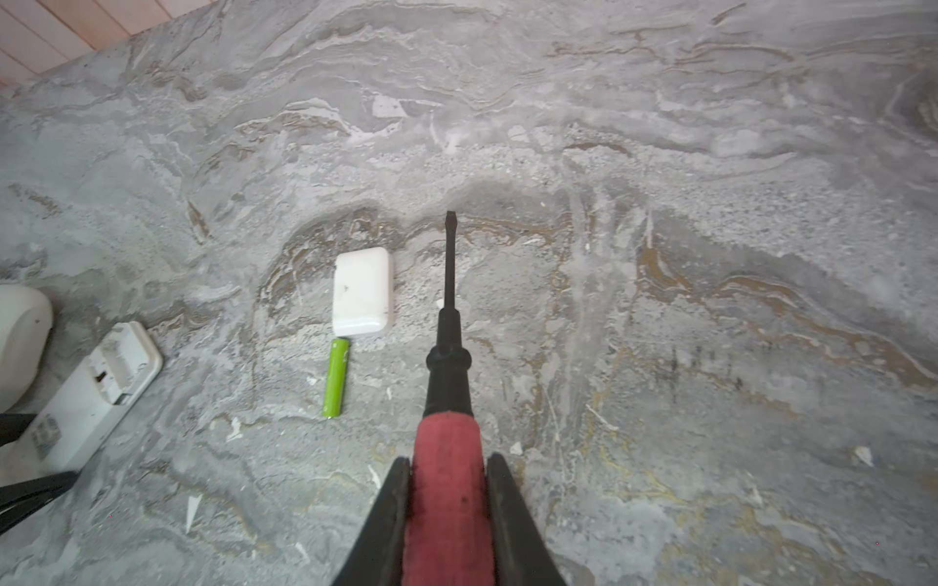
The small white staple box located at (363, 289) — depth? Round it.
21 cm

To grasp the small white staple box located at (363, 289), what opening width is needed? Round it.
4 cm

